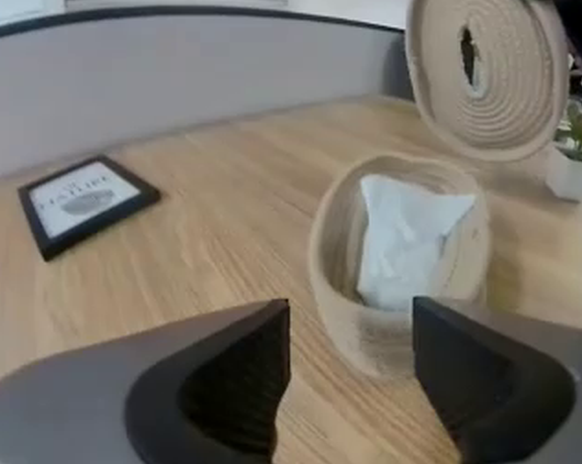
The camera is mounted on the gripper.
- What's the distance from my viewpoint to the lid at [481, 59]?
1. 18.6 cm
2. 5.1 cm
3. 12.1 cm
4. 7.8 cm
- 1. 18.6 cm
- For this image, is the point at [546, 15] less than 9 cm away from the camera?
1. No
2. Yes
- 1. No
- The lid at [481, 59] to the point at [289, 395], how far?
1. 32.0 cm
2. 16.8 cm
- 1. 32.0 cm
